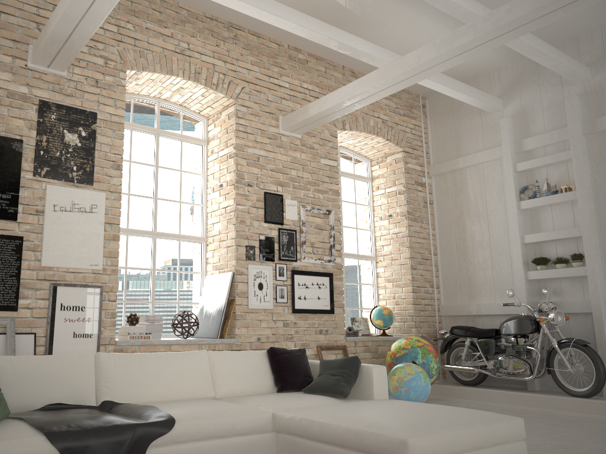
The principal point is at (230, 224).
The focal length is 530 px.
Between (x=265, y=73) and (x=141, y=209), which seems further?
(x=265, y=73)

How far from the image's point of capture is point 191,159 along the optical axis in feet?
22.5

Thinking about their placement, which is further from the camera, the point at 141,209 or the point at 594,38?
the point at 594,38

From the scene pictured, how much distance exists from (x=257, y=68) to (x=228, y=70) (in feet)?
1.57

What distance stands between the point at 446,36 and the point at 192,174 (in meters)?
3.34

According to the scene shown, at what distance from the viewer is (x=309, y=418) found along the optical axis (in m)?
3.29

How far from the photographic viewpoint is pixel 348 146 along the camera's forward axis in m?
8.41

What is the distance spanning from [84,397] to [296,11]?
14.1 ft

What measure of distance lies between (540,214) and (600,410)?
2546 millimetres

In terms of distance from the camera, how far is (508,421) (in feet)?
10.6

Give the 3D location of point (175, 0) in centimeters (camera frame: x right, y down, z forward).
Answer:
(-65, -266, 625)

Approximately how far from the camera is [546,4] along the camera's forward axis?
4.19 metres

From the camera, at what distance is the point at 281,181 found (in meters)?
6.75

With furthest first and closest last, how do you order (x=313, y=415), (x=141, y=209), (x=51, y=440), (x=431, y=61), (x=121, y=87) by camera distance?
(x=141, y=209) > (x=121, y=87) > (x=431, y=61) > (x=313, y=415) > (x=51, y=440)

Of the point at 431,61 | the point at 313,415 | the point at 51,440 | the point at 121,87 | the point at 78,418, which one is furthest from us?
the point at 121,87

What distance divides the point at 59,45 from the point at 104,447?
3.56 m

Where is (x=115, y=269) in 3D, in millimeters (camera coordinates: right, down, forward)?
(-1156, 452, 5297)

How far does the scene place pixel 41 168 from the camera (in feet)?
16.5

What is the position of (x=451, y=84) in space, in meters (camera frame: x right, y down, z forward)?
(2.95, -1.86, 7.04)

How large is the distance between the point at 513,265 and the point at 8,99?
672 cm

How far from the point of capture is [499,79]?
7.82m

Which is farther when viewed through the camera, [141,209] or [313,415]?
[141,209]

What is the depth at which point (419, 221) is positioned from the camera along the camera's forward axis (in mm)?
8216
